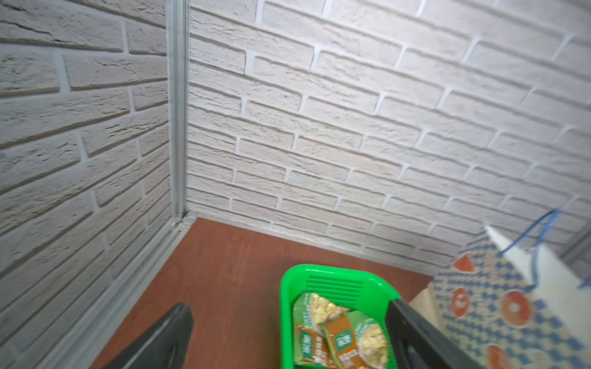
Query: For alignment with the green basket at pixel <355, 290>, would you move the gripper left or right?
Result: right
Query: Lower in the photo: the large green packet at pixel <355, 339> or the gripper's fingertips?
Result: the large green packet at pixel <355, 339>
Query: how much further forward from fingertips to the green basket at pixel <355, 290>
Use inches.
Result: about 10.4 in
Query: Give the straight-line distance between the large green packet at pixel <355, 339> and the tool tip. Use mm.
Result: about 399 mm
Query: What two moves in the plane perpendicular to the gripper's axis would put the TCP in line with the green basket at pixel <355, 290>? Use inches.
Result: 5.8 in right and 12.7 in down
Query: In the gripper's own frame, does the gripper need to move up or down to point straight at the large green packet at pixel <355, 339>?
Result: down
